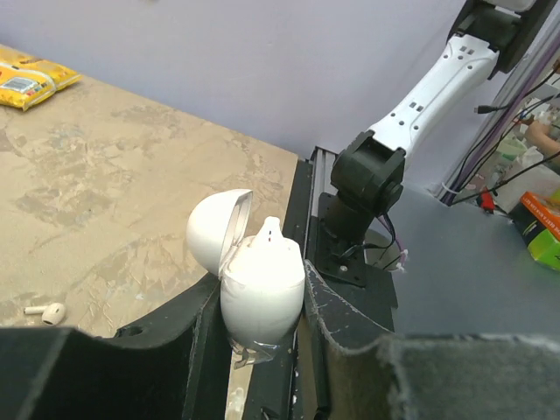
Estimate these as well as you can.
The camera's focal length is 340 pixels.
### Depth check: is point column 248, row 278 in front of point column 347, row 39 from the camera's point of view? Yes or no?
Yes.

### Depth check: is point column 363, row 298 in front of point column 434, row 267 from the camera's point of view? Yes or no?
Yes.

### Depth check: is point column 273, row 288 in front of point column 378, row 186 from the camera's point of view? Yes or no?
Yes.

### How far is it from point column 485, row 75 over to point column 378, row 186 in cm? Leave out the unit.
20.2

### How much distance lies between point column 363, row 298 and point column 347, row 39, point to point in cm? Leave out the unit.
46.8

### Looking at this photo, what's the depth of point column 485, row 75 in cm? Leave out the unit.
42.2

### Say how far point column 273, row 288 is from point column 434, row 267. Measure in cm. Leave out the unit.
48.4

